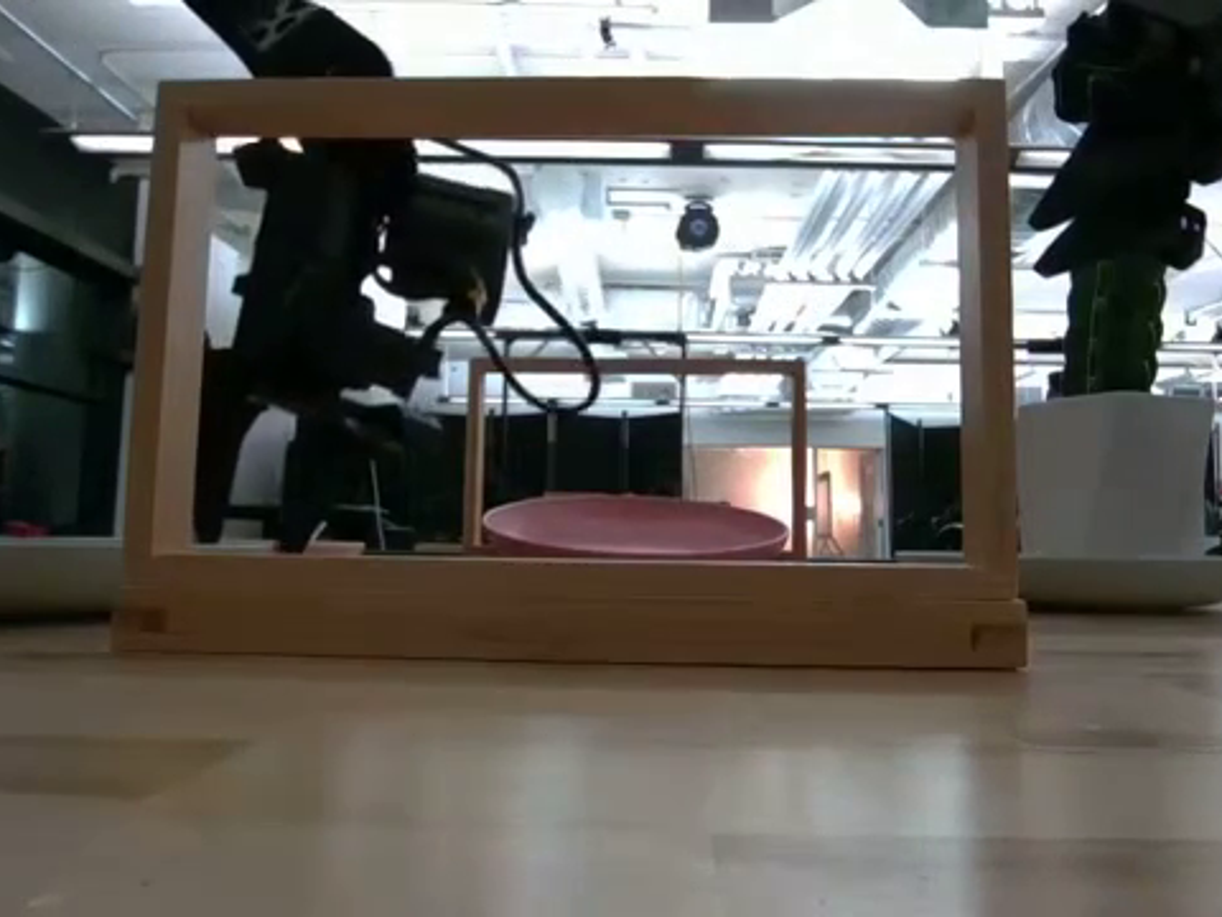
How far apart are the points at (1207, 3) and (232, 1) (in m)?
0.474
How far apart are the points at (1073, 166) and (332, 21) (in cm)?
39.8
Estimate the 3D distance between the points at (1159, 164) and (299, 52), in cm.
44.4
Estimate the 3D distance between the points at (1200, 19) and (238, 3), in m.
0.468
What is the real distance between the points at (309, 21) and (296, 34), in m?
0.010
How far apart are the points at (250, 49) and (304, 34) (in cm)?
2.8
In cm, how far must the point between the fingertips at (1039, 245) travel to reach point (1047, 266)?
1.8
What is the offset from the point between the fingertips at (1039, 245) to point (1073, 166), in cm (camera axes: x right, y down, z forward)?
0.6, -3.5, -2.4
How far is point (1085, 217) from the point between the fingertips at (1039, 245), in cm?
4.4
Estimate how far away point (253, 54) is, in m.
0.432
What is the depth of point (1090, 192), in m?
0.428
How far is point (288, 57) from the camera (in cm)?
43.3
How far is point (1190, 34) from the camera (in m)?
0.366
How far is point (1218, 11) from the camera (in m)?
0.363
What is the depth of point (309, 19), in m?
0.438
